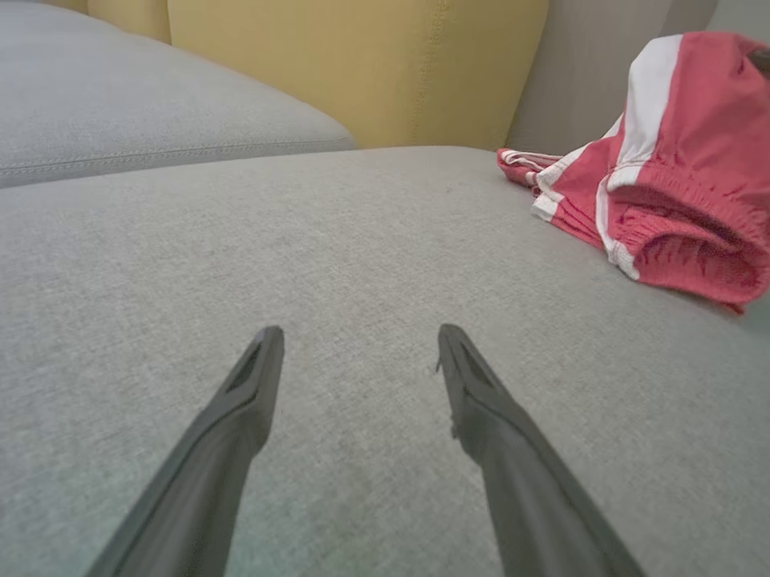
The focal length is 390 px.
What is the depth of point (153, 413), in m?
0.118
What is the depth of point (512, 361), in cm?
17.2
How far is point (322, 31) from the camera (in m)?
0.701
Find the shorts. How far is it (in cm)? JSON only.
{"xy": [687, 183], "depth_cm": 24.0}
